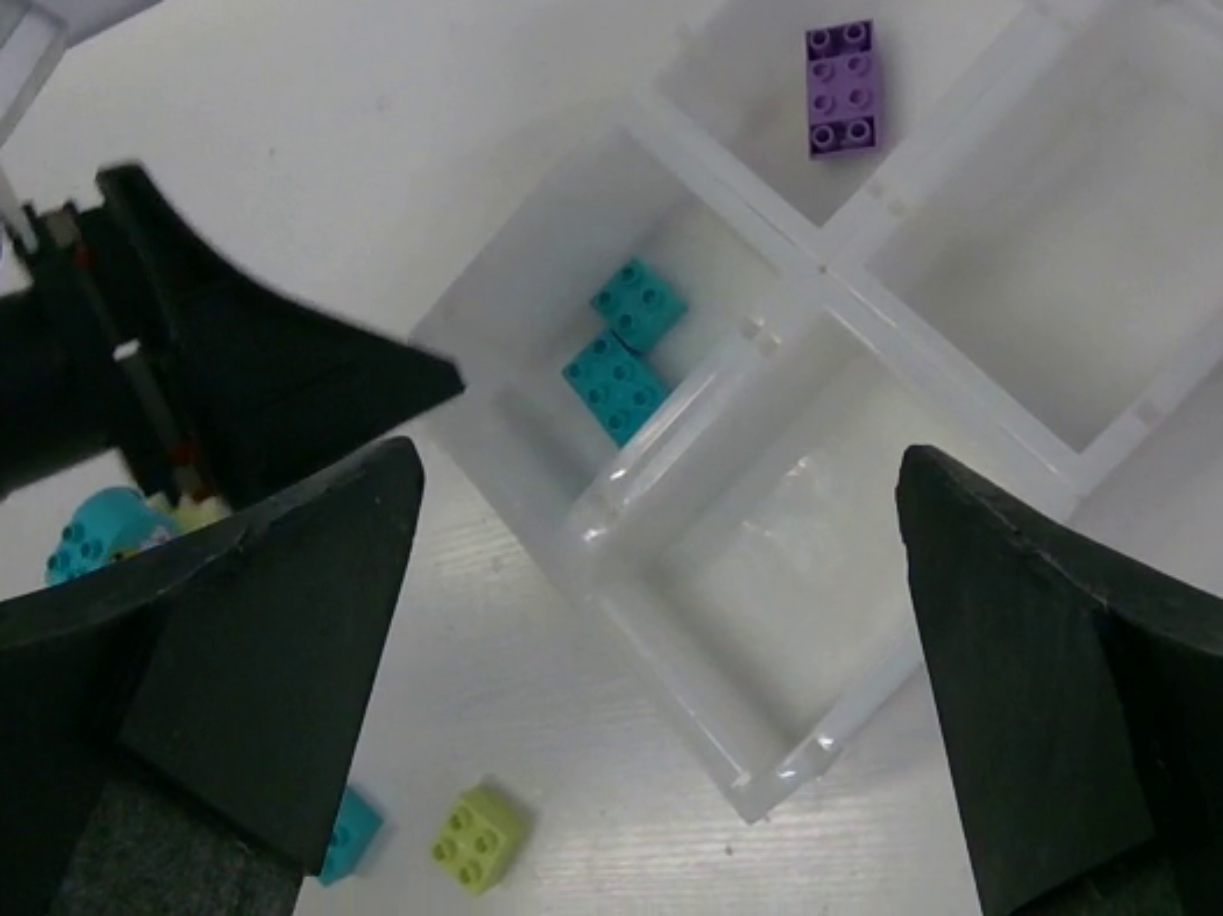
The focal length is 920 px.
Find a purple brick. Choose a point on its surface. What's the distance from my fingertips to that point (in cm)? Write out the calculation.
Where the fingertips would meet: pixel (654, 465), depth ≈ 14.9 cm
Purple brick: pixel (842, 52), depth ≈ 41.6 cm
Ahead = object depth - fingertip depth = 41.6 - 14.9 = 26.7 cm
Right of the fingertips ≈ 7.6 cm
Down from the fingertips ≈ -15.5 cm
Straight-line distance = √(ahead² + right² + down²) = √(26.7² + 7.6² + (-15.5)²) = 31.8 cm
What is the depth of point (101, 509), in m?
0.451
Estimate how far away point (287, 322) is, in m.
0.269
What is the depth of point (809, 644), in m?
0.388
